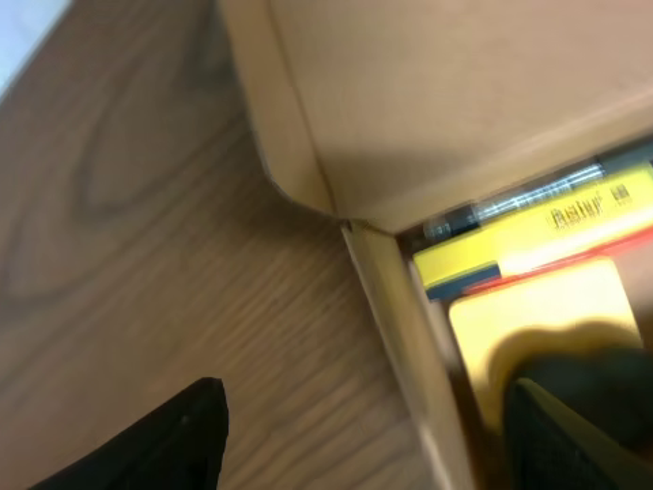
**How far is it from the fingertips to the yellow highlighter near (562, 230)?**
The fingertips are 5.0 inches from the yellow highlighter near (562, 230).

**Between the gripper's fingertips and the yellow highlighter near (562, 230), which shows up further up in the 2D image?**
In the 2D image, the yellow highlighter near (562, 230) appears further up.

